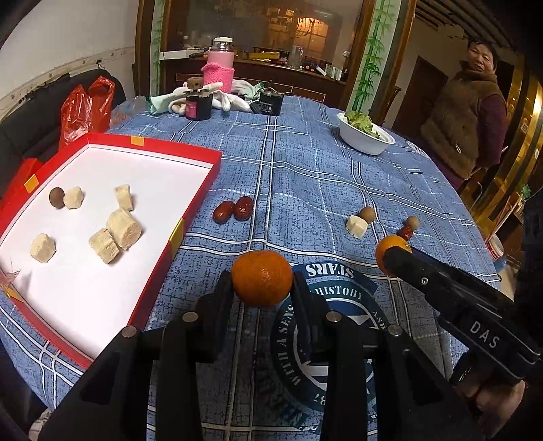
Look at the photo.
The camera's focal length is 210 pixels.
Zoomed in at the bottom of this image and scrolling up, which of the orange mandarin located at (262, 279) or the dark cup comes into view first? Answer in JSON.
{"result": "the orange mandarin"}
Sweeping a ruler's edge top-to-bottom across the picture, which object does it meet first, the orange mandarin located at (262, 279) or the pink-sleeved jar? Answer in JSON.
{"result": "the pink-sleeved jar"}
